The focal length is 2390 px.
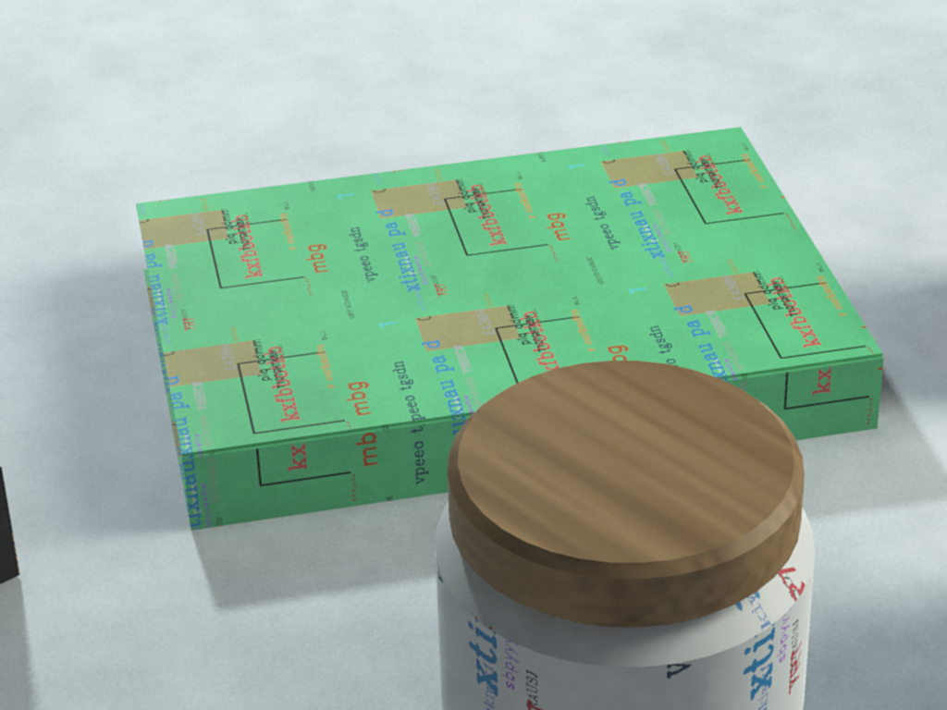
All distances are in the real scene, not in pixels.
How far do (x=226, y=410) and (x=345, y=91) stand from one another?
220 mm

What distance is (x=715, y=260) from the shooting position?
0.676m

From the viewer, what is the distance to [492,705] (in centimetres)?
44.6

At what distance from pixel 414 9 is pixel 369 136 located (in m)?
0.093

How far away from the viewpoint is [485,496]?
1.429 feet

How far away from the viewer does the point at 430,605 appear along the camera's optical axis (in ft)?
1.946

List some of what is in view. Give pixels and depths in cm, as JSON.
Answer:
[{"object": "jar", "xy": [623, 547], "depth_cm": 42.3}]

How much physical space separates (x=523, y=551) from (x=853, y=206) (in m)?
0.348

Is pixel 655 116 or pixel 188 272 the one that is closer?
pixel 188 272

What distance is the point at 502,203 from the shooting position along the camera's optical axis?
704mm

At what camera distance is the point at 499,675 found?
0.440 meters

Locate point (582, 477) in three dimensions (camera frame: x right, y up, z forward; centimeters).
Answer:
(2.0, -2.3, 44.0)

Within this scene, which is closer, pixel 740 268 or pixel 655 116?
pixel 740 268

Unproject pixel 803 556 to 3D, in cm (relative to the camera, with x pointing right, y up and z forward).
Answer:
(6.2, -3.8, 44.8)

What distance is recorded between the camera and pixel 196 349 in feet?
2.117

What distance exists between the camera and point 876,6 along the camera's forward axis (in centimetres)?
85.7

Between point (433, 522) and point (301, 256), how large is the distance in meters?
0.103

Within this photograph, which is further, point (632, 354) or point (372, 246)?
point (372, 246)
